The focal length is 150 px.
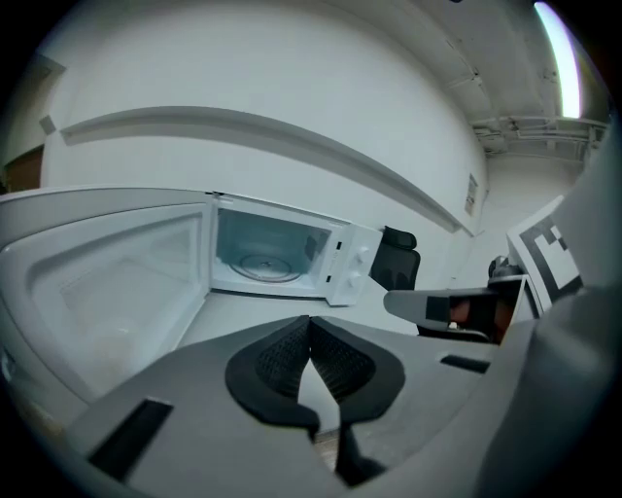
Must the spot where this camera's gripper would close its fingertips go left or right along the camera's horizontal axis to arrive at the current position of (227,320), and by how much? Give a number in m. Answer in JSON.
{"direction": "left", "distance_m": 0.186}

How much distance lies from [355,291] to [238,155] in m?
0.972

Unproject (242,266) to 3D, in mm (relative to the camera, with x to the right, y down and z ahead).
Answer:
(-209, 61, 425)

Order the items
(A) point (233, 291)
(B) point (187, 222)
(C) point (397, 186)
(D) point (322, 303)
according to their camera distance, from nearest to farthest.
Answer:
(B) point (187, 222) < (A) point (233, 291) < (D) point (322, 303) < (C) point (397, 186)

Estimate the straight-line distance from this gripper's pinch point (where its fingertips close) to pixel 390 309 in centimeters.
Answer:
8.3

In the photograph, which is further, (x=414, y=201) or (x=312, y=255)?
(x=414, y=201)

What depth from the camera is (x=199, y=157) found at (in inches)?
27.45

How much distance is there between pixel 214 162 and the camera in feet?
2.422

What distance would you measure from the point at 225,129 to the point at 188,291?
38.41 inches

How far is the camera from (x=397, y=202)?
119.8 cm

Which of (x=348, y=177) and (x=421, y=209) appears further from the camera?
(x=421, y=209)

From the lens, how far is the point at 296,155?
86.6 cm

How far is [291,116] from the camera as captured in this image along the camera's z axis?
669mm

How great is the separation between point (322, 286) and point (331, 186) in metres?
0.801

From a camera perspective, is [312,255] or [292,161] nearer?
[312,255]

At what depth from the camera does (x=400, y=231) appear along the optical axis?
1.306 metres

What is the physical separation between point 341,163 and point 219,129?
0.849m

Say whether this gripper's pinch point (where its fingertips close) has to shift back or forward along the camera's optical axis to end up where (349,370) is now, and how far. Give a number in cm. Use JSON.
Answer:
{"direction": "back", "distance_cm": 4.4}

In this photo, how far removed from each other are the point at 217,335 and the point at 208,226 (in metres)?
0.217

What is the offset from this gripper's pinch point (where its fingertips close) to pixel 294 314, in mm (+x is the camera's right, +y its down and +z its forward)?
(-48, 120, 241)

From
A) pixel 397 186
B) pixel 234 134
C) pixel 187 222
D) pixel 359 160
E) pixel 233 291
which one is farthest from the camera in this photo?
pixel 397 186

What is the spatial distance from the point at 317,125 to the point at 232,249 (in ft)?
2.707

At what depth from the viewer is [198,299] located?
0.848 feet

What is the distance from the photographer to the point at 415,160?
987 millimetres

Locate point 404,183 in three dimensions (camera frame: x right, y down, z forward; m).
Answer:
(0.809, -0.543, 1.080)

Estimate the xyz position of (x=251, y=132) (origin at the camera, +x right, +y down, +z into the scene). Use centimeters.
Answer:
(-37.0, -70.9, 74.3)

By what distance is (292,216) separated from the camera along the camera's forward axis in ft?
1.082
